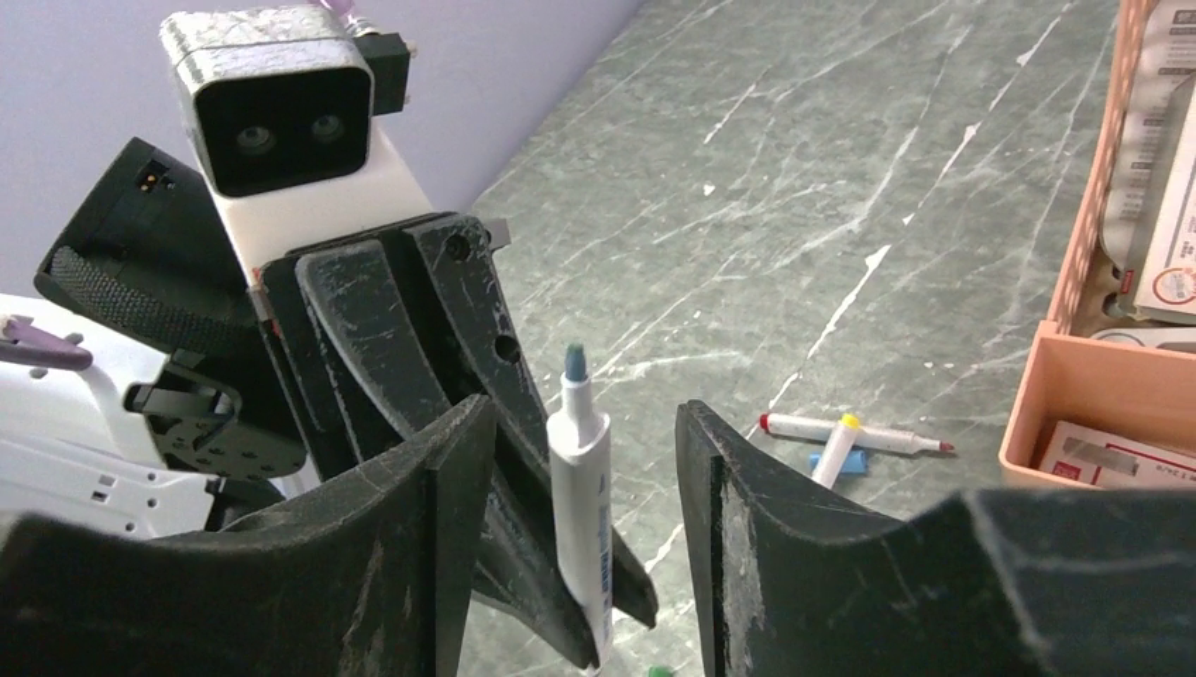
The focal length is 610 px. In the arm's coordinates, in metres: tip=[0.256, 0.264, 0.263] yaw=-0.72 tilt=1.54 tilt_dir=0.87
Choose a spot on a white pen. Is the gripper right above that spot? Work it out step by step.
White pen: at (578, 423)
Where the gripper would land: (843, 626)
Gap right in the image ≈ 0.009 m, after correcting for the viewing angle (in raw pixels, the point is left of the landing spot)
Gap up in the image ≈ -0.013 m, after correcting for the viewing angle (in raw pixels, the point is above the landing spot)
Image right, in the arm's axes = (cos(yaw), sin(yaw)) = (cos(-0.72), sin(-0.72)) = (0.752, -0.659)
Image up, in the arm's axes = (-sin(yaw), cos(yaw)) = (0.659, 0.752)
Move = gap right × image right + gap up × image up = 0.009 × (0.752, -0.659) + (-0.013) × (0.659, 0.752) = (-0.002, -0.016) m
Goal = tip + move = (0.256, 0.264) + (-0.002, -0.016) = (0.254, 0.248) m
Distance to move = √((-0.002)² + (-0.016)²) = 0.016 m
Lined up (within 0.02 m)? 0.016 < 0.02, so yes
